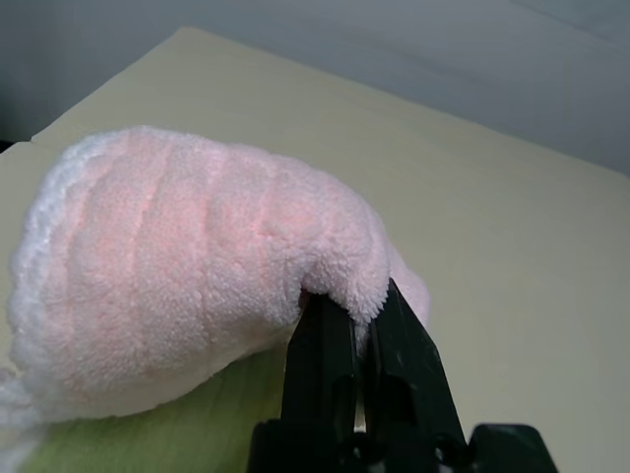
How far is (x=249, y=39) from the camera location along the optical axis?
3.259ft

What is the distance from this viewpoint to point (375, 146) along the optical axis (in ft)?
2.123

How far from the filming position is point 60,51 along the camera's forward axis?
40.57 inches

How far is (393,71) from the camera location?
1.025 meters

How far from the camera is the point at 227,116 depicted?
55.5 centimetres

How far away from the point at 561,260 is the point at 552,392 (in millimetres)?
268

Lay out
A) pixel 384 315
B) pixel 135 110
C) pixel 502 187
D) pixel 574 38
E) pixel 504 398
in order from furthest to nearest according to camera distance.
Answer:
1. pixel 574 38
2. pixel 502 187
3. pixel 135 110
4. pixel 504 398
5. pixel 384 315

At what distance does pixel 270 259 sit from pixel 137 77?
579mm

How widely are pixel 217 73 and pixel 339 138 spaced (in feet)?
0.824

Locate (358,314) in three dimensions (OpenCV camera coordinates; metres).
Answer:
(0.011, 0.018, 0.095)

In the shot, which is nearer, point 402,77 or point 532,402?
point 532,402

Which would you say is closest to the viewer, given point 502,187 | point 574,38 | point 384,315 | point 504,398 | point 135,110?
point 384,315

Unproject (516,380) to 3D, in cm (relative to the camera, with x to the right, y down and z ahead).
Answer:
(17.0, 11.8, 32.7)

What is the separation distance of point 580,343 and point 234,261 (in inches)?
16.92

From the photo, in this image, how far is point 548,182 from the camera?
799 millimetres

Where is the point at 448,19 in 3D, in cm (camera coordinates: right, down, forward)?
(32.7, -54.3, 94.7)

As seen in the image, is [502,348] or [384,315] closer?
[384,315]

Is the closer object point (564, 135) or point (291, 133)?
point (291, 133)

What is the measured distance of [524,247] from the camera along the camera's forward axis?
52.9cm

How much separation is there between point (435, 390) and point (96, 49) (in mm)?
1244

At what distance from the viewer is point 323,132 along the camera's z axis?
0.622 meters

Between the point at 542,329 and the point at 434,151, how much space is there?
0.418 meters

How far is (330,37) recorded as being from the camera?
98.4cm
